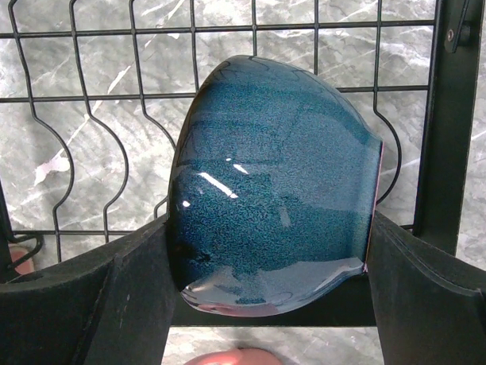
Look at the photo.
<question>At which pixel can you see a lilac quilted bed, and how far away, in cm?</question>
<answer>no lilac quilted bed in this image</answer>
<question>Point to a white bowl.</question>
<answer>not in frame</answer>
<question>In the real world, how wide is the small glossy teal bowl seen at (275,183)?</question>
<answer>7.2cm</answer>
